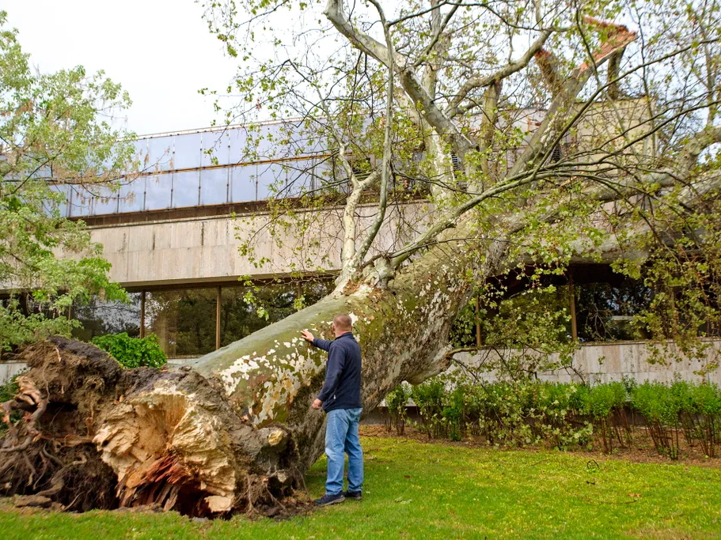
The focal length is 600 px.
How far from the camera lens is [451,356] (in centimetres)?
962

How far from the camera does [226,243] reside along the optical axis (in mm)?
15000

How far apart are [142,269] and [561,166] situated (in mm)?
11423

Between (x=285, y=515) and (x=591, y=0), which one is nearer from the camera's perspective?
(x=285, y=515)

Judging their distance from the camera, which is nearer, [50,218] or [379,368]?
[379,368]

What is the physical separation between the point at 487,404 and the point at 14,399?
25.1ft

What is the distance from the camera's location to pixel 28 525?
4238 mm

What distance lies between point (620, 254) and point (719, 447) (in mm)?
4696

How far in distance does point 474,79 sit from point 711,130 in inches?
197

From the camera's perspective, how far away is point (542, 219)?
992 cm

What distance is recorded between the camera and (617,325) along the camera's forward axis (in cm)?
1417

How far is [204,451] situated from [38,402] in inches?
68.4

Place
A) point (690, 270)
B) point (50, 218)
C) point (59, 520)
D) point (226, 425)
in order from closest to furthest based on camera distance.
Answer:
point (59, 520) < point (226, 425) < point (690, 270) < point (50, 218)

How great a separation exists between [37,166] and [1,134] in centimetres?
92

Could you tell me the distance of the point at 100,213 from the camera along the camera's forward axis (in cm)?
1643

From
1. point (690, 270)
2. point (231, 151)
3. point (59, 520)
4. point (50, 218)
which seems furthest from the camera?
point (231, 151)

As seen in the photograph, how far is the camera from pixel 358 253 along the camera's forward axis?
820 centimetres

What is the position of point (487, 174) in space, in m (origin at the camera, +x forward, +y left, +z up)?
(9.49, -2.02, 1.52)

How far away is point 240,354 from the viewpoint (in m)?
5.98

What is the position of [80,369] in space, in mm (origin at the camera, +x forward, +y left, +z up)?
(5709, 2647, -943)

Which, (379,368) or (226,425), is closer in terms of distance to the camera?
(226,425)

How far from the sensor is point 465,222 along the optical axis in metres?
9.95

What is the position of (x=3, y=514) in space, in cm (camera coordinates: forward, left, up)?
(443, 261, -179)
